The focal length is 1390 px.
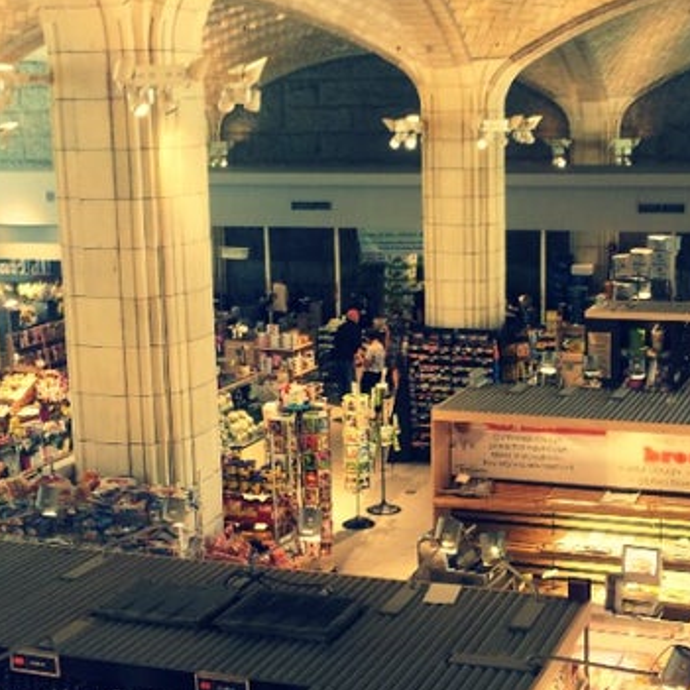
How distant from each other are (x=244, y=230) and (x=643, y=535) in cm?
1555

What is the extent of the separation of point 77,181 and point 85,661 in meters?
4.85

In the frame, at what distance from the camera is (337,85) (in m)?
25.0

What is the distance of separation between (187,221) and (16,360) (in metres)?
8.32

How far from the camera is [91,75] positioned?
988 cm

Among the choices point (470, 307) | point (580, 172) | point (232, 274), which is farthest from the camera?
point (232, 274)

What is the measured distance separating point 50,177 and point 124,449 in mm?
11057

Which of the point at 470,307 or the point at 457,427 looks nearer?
the point at 457,427

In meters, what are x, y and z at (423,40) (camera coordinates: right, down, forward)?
(0.91, -3.51, 16.00)

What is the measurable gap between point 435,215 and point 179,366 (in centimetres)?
693

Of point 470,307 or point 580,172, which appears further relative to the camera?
point 580,172

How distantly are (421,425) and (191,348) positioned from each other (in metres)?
6.70

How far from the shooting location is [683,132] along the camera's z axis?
2405 cm

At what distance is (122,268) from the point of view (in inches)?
396

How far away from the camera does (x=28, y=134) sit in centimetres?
2598

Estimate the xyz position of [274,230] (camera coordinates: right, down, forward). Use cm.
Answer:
(-124, -200, 2462)

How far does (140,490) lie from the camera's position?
10138 mm

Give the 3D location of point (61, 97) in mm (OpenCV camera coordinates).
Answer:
(-1996, -1752, 10008)

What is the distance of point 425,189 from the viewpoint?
54.6ft

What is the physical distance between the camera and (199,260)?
10459mm

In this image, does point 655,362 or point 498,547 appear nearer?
point 498,547

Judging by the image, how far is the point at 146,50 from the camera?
9833 mm

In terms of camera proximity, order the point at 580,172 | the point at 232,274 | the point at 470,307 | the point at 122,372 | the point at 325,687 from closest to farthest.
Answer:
the point at 325,687, the point at 122,372, the point at 470,307, the point at 580,172, the point at 232,274
